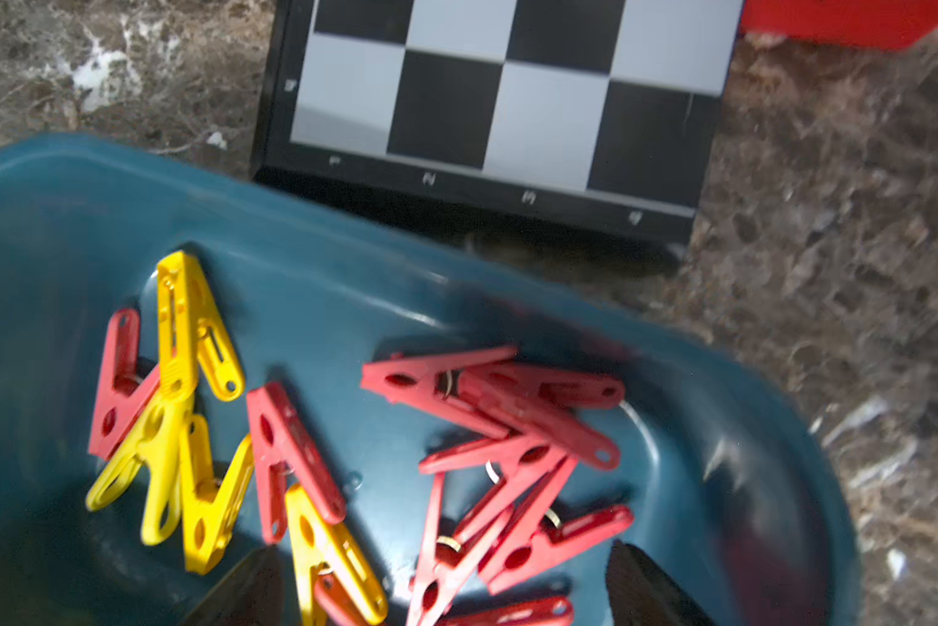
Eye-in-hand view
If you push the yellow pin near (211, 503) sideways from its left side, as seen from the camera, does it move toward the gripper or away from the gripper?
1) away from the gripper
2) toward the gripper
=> 2
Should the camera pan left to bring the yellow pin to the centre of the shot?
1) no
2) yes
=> 2
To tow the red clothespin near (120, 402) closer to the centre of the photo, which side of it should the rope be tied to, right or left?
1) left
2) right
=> 2
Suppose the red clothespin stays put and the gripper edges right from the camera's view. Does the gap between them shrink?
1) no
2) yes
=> 1
